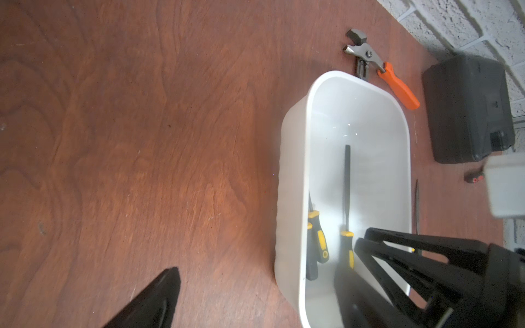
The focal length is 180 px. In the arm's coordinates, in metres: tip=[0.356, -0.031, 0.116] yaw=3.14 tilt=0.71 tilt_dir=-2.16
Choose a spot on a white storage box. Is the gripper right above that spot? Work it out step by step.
White storage box: at (347, 112)
Where the gripper would land: (216, 227)
Gap right in the image: about 0.173 m
Gap up in the image: about 0.133 m
Image right, in the arm's axes = (cos(yaw), sin(yaw)) = (cos(3.14), sin(3.14)) = (-1.000, 0.002)
Image up, in the arm's axes = (-sin(yaw), cos(yaw)) = (-0.002, -1.000)
Move = gap right * image right + gap up * image up = 0.173 * (-1.000, 0.002) + 0.133 * (-0.002, -1.000) = (-0.173, -0.133) m
New position = tip + move = (0.356, -0.031) + (-0.173, -0.133) = (0.183, -0.164) m
Distance to move = sqrt((-0.173)^2 + (-0.133)^2) = 0.218 m
Lined up (within 0.02 m)? 0.218 >= 0.02, so no
